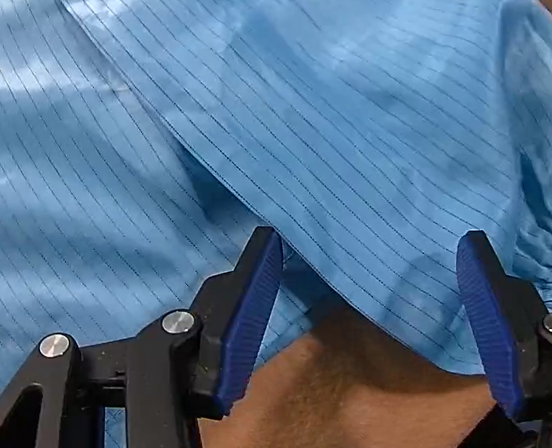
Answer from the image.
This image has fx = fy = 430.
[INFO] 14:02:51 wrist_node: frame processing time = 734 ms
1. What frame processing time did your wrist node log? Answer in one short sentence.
The logged frame processing time was 734 ms.
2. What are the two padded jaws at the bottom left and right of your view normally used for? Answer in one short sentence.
They are used to grip and hold objects.
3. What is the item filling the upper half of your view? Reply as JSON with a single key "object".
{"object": "blue striped fabric"}
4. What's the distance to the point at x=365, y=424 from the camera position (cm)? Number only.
14.5
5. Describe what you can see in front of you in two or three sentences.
A light blue cloth with thin dark stripes covers most of the view, with one part folded or draped over another. A brown surface shows at the bottom. My black gripper fingers with blue pads reach in from the lower left and lower right.
